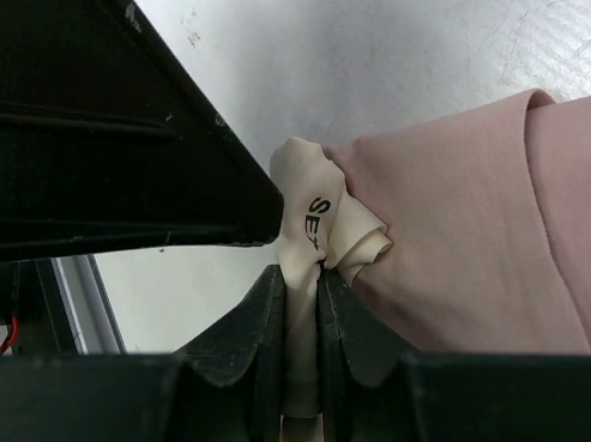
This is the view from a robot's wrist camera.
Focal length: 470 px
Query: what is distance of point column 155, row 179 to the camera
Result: 9.8 cm
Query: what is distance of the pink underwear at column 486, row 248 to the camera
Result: 12.0 cm
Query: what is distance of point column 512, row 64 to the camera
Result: 11.8 cm
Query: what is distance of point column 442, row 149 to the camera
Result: 12.9 cm
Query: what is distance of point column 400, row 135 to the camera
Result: 13.7 cm
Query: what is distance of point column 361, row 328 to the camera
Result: 9.2 cm
